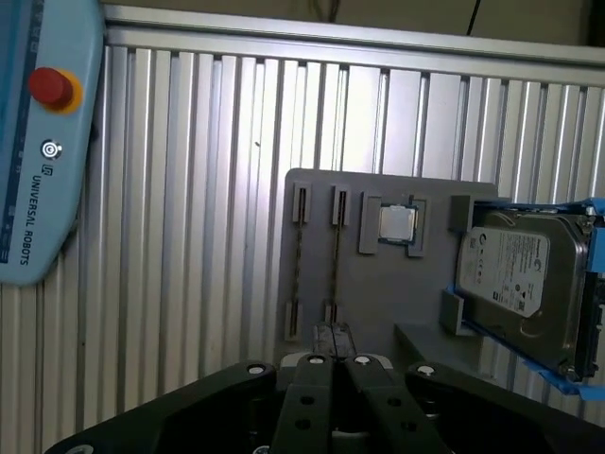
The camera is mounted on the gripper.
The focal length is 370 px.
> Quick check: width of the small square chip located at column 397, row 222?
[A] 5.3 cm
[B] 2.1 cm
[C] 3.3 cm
C
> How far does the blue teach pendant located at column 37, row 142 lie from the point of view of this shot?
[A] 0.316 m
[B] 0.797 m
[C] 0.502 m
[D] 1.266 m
A
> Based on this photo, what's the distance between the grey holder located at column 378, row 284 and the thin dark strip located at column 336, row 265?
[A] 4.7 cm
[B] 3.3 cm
A
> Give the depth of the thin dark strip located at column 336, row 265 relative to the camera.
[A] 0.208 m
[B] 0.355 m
B
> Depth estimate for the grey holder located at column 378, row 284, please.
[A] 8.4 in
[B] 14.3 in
B
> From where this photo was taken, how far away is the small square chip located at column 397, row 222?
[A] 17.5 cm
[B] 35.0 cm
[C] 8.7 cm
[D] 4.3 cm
B
